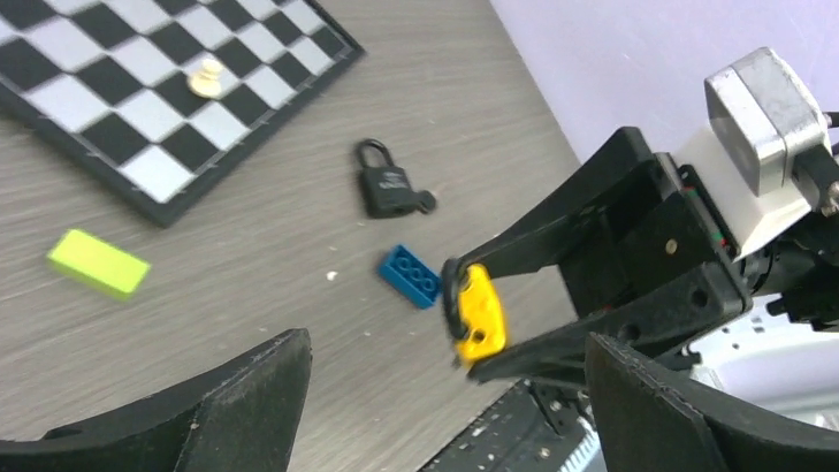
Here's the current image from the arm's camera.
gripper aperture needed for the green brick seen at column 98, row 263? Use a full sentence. The estimated width of the green brick seen at column 98, row 263 is 1.1 inches.
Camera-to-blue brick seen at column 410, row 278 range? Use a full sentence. In this image, the depth of the blue brick seen at column 410, row 278 is roughly 19.3 inches.
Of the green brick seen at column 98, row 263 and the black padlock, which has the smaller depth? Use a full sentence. Looking at the green brick seen at column 98, row 263 and the black padlock, what sits nearer the lens is the green brick.
